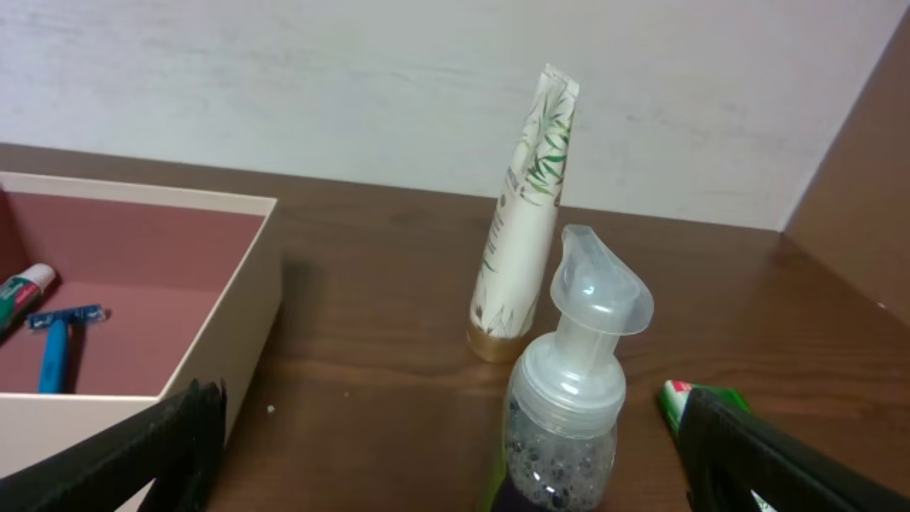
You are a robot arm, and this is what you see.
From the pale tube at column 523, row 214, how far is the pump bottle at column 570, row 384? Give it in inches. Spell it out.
six inches
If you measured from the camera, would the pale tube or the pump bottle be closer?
the pump bottle
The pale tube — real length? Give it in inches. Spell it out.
eight inches
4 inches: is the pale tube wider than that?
no
